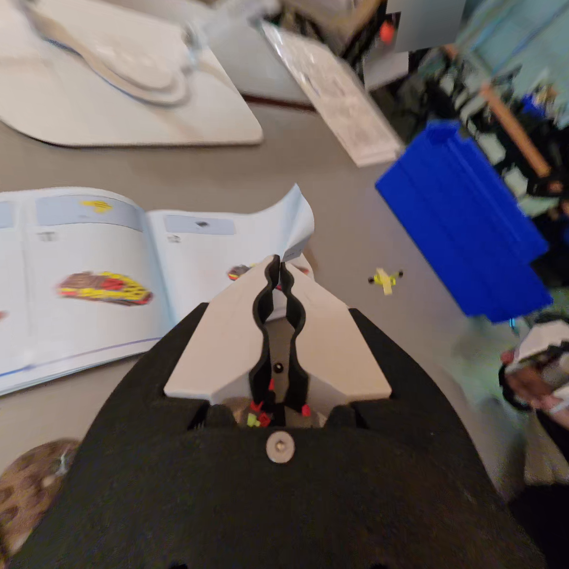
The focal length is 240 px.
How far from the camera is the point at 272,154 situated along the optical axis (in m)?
0.29

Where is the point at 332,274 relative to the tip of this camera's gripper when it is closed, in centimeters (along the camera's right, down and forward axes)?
(5.3, 0.3, 11.2)

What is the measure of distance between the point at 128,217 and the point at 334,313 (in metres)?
0.14

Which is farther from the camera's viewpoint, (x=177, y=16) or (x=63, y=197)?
(x=177, y=16)

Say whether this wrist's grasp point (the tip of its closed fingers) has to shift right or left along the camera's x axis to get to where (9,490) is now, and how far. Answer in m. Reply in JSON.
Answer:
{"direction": "left", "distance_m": 0.116}

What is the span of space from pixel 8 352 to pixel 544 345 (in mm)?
372

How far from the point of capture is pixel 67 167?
16.6 cm

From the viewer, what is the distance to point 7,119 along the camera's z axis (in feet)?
0.51

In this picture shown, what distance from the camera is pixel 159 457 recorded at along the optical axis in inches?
1.91

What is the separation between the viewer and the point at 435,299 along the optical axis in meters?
0.36

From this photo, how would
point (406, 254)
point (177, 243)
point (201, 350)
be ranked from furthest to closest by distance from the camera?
1. point (406, 254)
2. point (177, 243)
3. point (201, 350)

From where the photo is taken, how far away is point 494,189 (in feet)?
1.46

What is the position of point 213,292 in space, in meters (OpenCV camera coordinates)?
(-0.054, 0.006, 0.181)

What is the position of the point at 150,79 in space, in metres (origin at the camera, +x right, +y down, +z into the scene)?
(-0.123, -0.188, 0.219)

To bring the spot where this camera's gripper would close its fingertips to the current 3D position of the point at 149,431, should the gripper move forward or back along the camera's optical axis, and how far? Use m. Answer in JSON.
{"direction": "back", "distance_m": 0.097}

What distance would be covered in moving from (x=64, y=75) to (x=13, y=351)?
213 mm

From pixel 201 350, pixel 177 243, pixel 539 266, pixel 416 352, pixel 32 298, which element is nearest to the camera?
pixel 201 350

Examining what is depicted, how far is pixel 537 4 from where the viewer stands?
4055 millimetres

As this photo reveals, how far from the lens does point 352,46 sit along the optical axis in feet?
7.52

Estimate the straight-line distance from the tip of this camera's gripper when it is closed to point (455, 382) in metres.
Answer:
0.30

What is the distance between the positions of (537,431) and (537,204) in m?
4.79

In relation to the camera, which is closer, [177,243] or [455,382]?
[177,243]

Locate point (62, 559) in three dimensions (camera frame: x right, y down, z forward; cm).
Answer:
(-3.5, 4.3, 3.7)

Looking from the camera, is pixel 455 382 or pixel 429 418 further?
pixel 455 382

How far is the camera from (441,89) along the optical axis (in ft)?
8.59

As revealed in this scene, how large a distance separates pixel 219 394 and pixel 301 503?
0.102 feet

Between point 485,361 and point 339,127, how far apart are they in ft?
1.47
